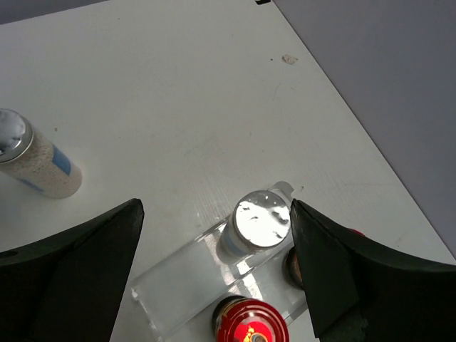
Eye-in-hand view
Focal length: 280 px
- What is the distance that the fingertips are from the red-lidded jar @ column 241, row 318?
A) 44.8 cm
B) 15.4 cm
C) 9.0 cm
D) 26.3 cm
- B) 15.4 cm
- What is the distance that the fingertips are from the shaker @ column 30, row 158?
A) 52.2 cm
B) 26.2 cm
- B) 26.2 cm
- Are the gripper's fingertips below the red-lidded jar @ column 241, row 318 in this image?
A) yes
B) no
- B) no
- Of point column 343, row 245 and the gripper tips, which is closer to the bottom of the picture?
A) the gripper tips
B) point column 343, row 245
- B) point column 343, row 245
